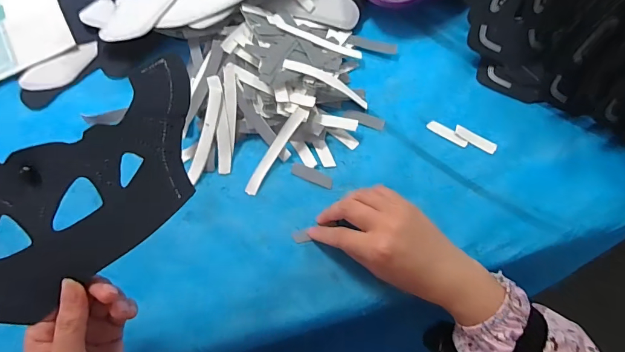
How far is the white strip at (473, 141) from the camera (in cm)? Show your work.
Endpoints: (455, 129), (495, 150)
Physical span ≈ 5.3 cm
Span in pixels = √((495 − 455)² + (150 − 129)²) = 45 px
Focal length ≈ 370 px
Depth = focal length × physical span ÷ span in pixels = 370 × 5.3 ÷ 45 = 43.6 cm
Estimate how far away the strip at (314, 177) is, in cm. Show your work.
Endpoints: (291, 167), (332, 184)
Physical span ≈ 4.7 cm
Span in pixels = √((332 − 291)² + (184 − 167)²) = 44 px
Depth = focal length × physical span ÷ span in pixels = 370 × 4.7 ÷ 44 = 39.5 cm
